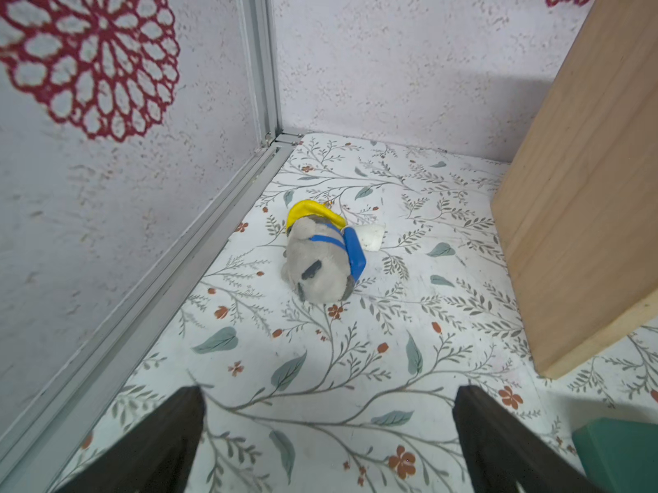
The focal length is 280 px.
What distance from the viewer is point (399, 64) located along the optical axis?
1.305 ft

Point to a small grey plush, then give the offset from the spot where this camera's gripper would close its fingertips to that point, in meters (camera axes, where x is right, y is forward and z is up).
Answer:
[323, 256], offset (-0.007, 0.131, 0.042)

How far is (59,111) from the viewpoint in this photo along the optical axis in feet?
0.666

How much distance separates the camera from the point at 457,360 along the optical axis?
7.98 inches

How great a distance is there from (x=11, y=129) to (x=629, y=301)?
0.377 meters

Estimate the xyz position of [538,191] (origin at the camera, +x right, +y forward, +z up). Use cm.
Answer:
(19.2, 24.7, 4.8)

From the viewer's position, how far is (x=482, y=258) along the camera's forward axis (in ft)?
0.889

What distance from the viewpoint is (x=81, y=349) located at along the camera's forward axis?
246mm

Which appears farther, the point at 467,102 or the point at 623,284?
the point at 467,102

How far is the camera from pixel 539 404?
0.182 m

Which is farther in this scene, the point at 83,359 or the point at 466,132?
the point at 466,132

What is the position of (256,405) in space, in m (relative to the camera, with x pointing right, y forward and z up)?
(-0.048, 0.184, -0.098)

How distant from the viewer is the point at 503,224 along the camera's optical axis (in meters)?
0.299

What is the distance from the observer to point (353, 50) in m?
0.406

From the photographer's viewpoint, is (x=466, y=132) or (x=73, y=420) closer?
(x=73, y=420)

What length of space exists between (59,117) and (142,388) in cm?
19.1

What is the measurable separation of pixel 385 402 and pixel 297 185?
10.28 inches

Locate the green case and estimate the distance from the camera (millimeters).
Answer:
(652, 456), 157 millimeters
